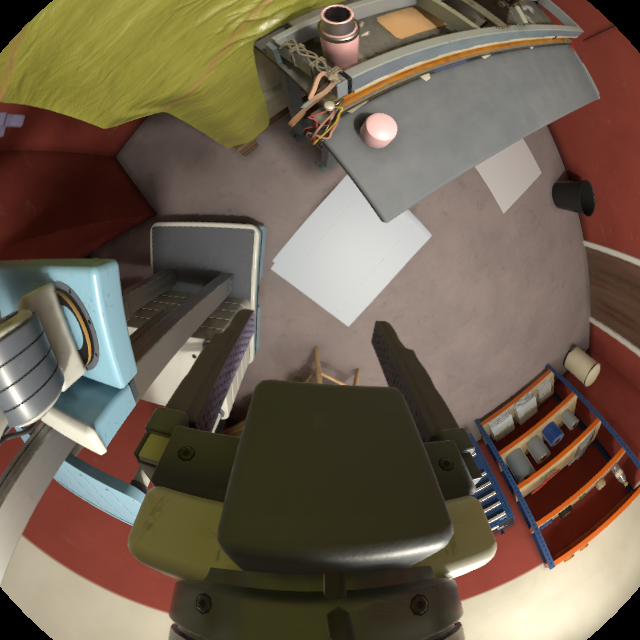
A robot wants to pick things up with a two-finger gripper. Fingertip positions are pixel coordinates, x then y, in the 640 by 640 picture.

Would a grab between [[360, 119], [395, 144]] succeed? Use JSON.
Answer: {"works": true}

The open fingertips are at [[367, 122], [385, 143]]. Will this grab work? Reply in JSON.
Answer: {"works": false, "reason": "too_narrow"}

